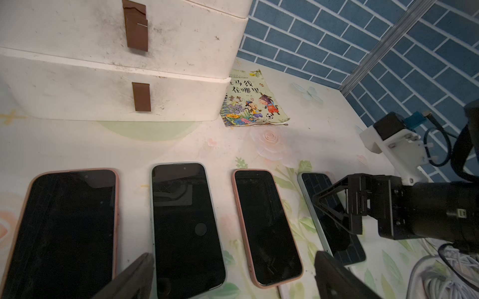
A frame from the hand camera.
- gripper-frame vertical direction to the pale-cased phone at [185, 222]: Down
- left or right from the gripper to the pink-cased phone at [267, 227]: Right
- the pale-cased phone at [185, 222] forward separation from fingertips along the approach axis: 8.3 cm
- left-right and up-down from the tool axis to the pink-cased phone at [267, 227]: 4.6 cm to the right, 9.4 cm down
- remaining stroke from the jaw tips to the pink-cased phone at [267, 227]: 10.5 cm
